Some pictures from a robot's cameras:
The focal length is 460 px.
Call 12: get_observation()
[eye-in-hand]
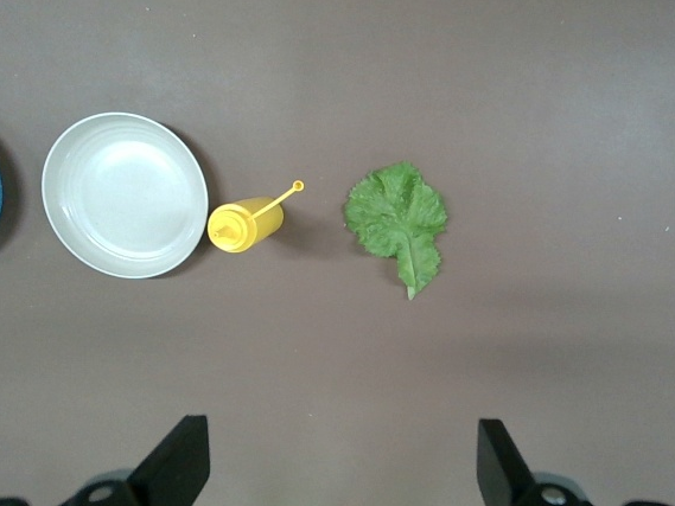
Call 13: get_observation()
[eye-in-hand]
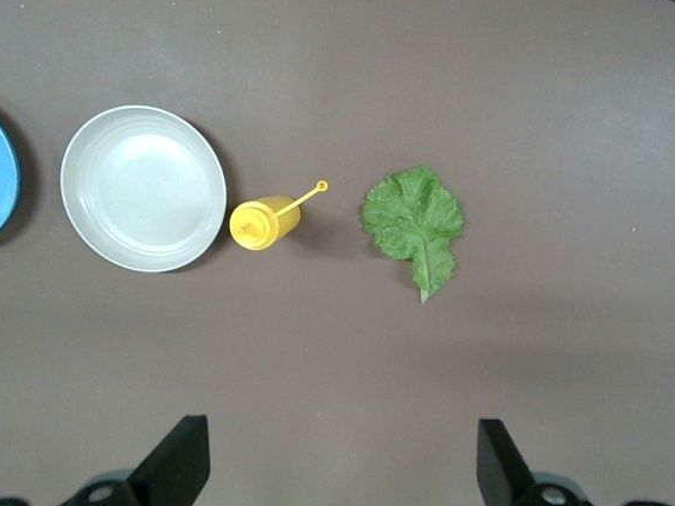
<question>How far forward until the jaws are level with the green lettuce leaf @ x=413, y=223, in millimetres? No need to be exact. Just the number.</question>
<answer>417</answer>
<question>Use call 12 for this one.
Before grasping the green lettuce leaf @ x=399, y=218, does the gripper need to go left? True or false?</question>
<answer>false</answer>
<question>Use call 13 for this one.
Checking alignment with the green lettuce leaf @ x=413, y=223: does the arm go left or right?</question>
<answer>right</answer>
